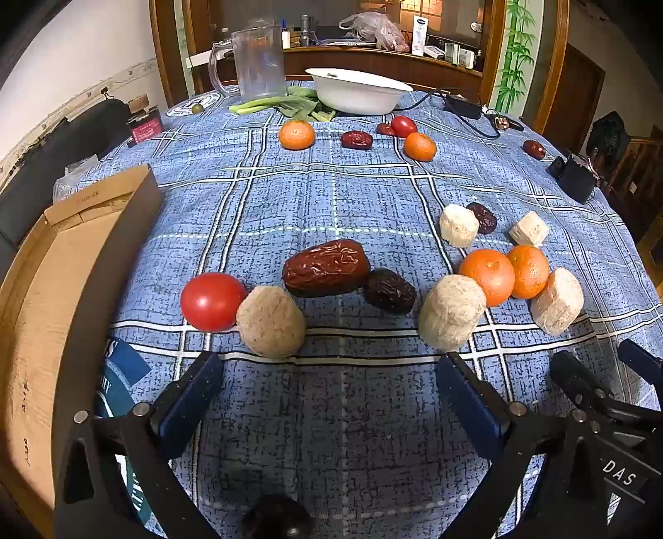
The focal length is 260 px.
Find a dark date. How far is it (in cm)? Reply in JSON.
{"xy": [390, 290], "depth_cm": 11.9}
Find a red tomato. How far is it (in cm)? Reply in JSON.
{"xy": [212, 302], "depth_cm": 10.3}
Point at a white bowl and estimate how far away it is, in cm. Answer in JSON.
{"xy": [359, 93], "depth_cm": 25.1}
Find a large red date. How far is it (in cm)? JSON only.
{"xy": [325, 268], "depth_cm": 11.9}
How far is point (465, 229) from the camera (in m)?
0.146
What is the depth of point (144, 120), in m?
0.255
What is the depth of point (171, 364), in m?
0.107
